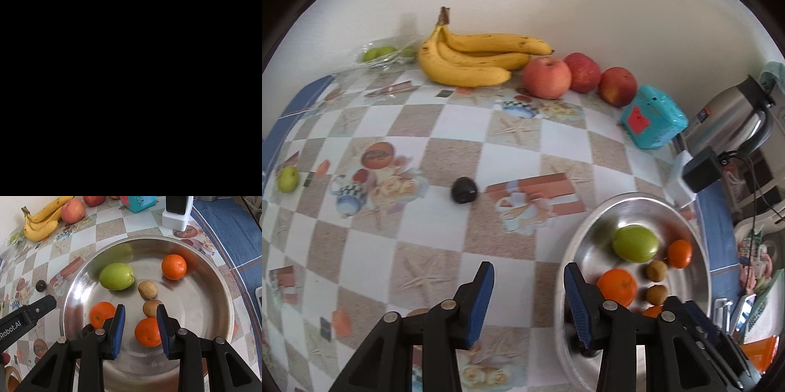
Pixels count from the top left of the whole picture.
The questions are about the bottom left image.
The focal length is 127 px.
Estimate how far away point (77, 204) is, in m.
0.265
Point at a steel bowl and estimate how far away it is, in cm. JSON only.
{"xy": [229, 298], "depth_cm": 12.8}
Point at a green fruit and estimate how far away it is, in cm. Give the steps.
Location: (116, 279)
Edge pixels: (114, 263), (118, 290)
Span in the image = sqrt((118 - 114)^2 + (290 - 263)^2) = 27 px
True span: about 3.9 cm
Distance from the camera = focal length * true span / span in the image = 127 * 3.9 / 27 = 18.3 cm
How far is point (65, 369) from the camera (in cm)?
4.3
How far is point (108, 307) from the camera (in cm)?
15.1
